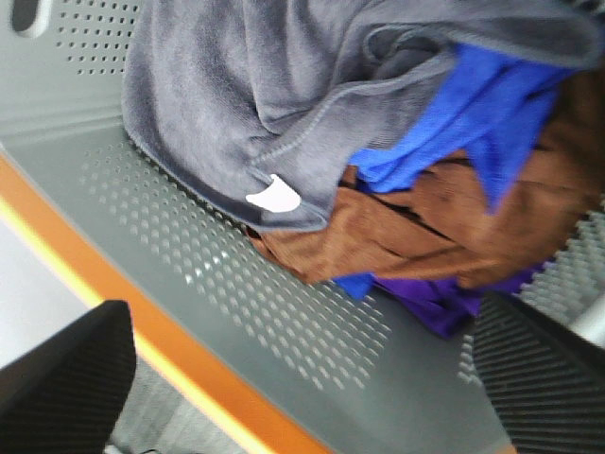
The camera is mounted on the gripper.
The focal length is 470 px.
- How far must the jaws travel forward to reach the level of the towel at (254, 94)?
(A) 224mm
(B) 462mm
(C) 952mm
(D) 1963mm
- A
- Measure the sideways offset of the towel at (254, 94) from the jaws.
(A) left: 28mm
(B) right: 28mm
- A
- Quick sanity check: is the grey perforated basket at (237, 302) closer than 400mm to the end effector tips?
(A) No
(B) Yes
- B
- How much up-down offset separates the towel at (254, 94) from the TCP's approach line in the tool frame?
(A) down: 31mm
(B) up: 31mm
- B
